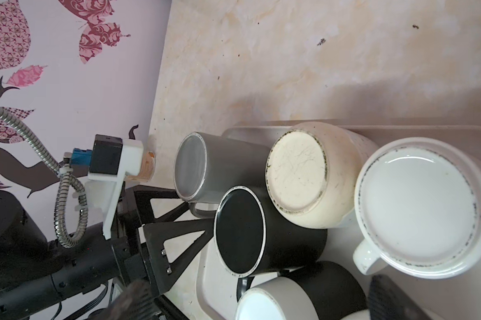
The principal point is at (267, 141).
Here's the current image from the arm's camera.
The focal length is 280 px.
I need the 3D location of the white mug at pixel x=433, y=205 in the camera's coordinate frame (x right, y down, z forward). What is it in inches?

(4.1, 1.6, 6.5)

